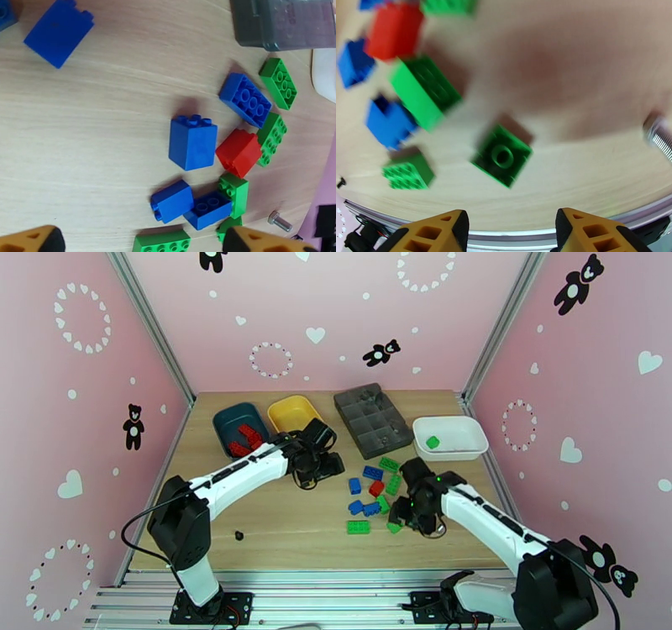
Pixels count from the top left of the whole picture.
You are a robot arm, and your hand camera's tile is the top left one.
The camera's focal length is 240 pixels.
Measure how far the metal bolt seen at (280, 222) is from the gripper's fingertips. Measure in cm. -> I'd put it at 35.6 cm.
